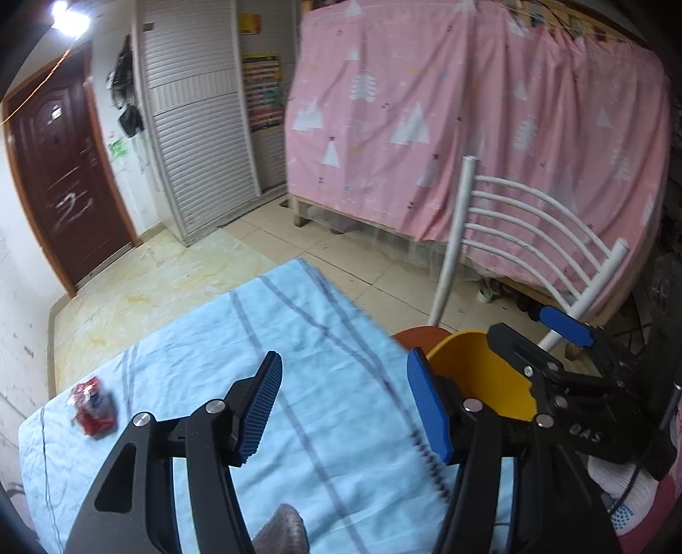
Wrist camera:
**Answer this for the image: the spot at (182, 366) closer to the camera than the spot at (264, 281)? Format: JSON**
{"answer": true}

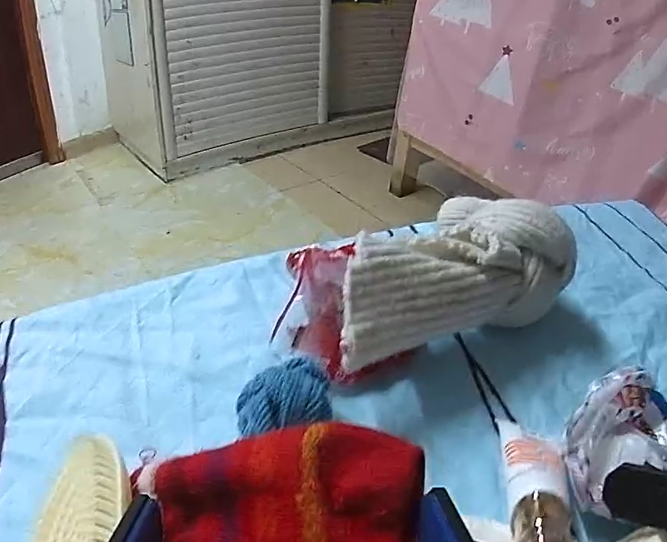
**Answer this for the image: the spot at (620, 477) closer to the camera than the spot at (293, 90)? Format: JSON**
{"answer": true}

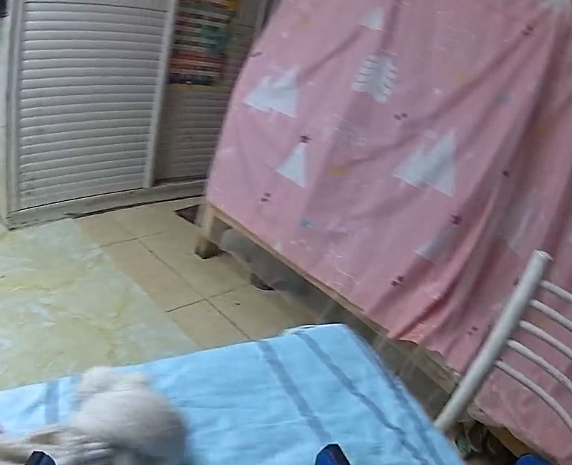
**Answer this for the image: the spot at (344, 1) closer to the camera than the spot at (174, 419)? Format: JSON**
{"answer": false}

